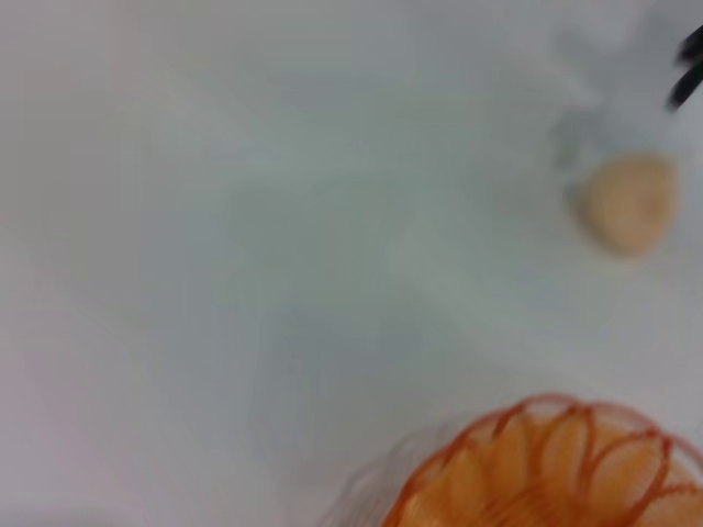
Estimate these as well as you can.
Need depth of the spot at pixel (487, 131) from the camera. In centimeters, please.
46.3 cm
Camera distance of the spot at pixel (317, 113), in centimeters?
42.5 cm
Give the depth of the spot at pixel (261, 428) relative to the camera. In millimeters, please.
291 mm
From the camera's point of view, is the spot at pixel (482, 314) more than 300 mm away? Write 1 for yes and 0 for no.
1
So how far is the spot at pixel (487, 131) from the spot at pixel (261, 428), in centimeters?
27.3 cm
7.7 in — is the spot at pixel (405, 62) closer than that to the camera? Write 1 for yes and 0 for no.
0
